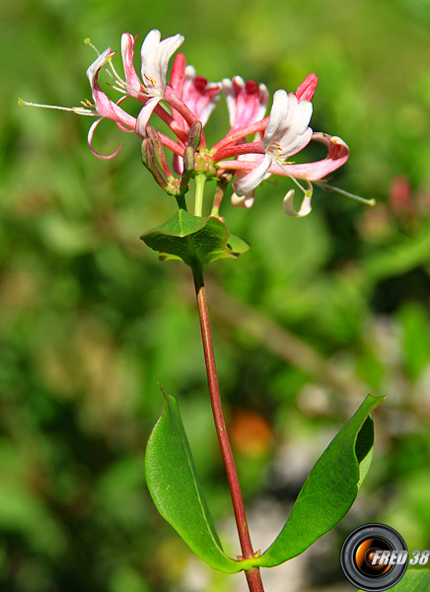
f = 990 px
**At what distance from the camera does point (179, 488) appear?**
It's about 24.1 cm away.

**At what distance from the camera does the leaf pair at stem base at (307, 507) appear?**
It's about 23.9 cm away.

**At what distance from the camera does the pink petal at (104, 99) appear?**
It's about 25.2 cm away.

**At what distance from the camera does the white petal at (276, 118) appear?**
It's about 23.7 cm away.

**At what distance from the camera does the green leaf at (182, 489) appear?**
It's about 24.2 cm away.

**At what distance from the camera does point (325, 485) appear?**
It's about 23.5 cm away.

